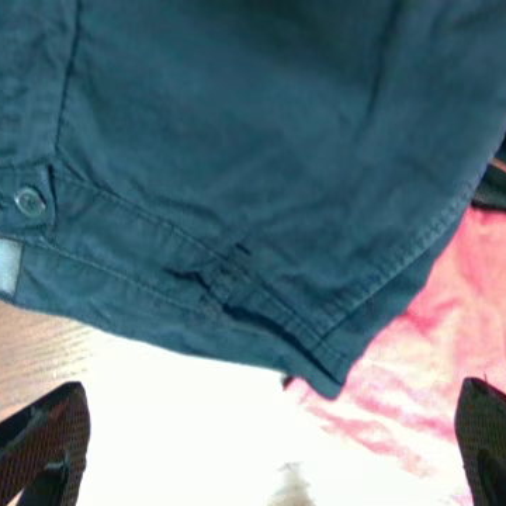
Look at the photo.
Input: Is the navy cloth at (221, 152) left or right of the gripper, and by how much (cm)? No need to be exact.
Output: 3 centimetres to the left
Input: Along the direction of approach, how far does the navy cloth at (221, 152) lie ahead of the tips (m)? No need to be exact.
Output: 0.17 metres
